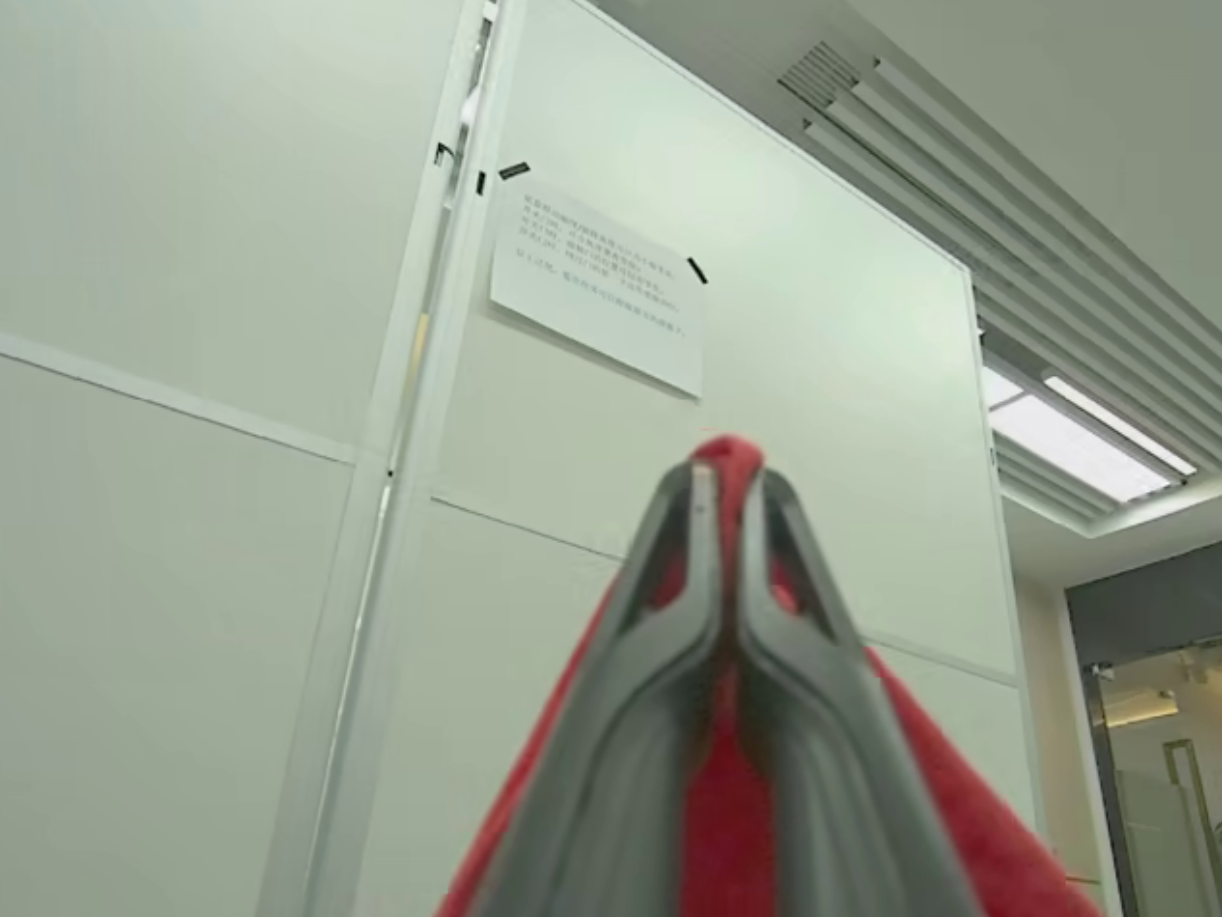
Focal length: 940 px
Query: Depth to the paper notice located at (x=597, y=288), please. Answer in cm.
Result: 114.3
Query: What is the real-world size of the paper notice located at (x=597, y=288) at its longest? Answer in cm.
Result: 29.2
